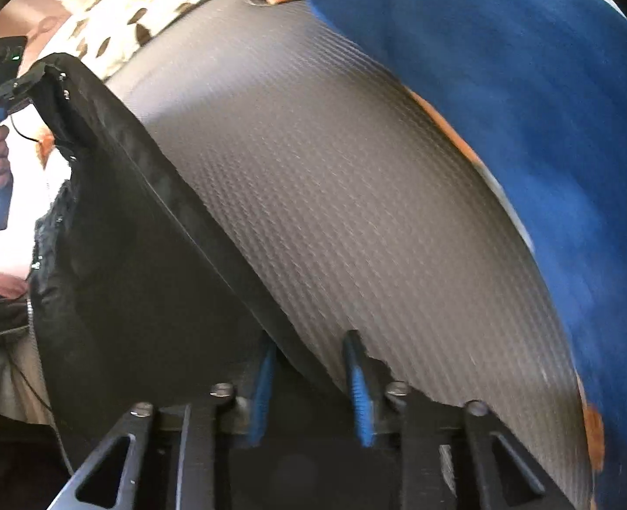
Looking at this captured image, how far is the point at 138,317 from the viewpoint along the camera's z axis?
0.467 ft

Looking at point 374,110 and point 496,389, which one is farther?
point 374,110

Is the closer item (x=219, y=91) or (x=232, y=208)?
(x=232, y=208)

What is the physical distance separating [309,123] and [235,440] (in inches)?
5.78

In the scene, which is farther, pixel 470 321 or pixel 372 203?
pixel 372 203

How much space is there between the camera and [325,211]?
4.72 inches

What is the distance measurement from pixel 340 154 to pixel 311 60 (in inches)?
3.69

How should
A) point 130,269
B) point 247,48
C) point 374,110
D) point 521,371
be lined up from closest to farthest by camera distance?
point 521,371
point 374,110
point 130,269
point 247,48

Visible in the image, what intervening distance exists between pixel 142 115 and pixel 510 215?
0.31 metres

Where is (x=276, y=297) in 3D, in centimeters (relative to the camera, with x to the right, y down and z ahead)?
(-1.7, 1.9, 11.8)

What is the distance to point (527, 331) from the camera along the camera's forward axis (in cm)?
8.2

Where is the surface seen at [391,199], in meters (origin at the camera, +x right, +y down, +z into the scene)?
(0.034, -0.025, 0.112)

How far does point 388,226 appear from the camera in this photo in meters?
0.11

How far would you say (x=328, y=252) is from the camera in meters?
0.12

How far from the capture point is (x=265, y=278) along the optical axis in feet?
0.40

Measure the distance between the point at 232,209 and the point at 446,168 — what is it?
4.26 inches

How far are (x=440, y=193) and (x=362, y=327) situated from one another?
0.218ft

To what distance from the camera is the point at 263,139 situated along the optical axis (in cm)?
14.2

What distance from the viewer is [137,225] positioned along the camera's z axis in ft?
0.52

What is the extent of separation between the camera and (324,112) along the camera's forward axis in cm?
13.5

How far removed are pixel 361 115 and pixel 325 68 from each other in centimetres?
5.6

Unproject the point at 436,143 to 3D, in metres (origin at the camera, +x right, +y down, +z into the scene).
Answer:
(0.058, -0.054, 0.111)

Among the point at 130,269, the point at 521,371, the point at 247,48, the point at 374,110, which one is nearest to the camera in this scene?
the point at 521,371
